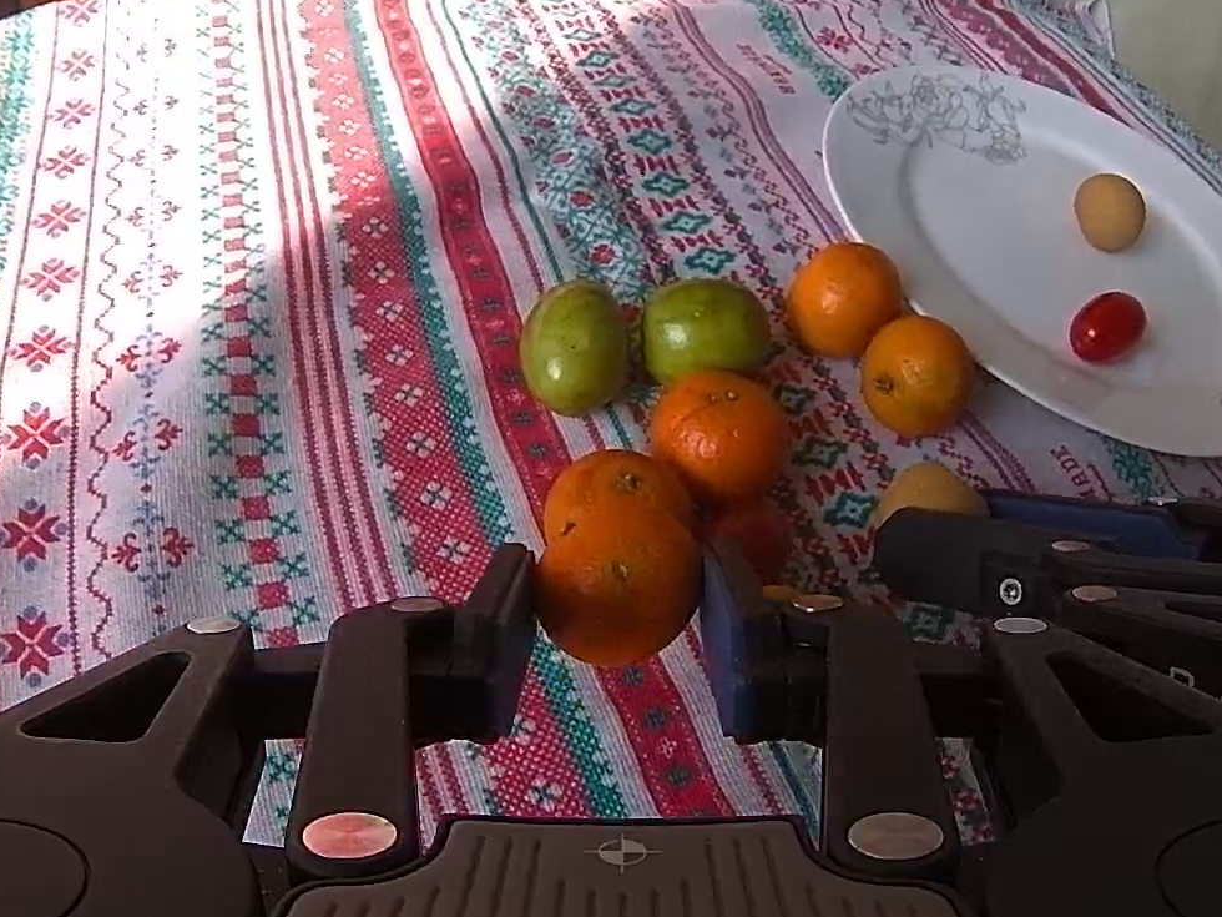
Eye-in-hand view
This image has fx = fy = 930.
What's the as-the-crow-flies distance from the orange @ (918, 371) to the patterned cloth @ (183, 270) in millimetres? About 203 millimeters.
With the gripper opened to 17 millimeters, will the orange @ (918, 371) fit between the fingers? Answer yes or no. No.
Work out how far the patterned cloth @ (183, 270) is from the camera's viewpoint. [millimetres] About 243 millimeters.
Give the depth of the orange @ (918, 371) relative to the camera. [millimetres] About 230 millimeters.
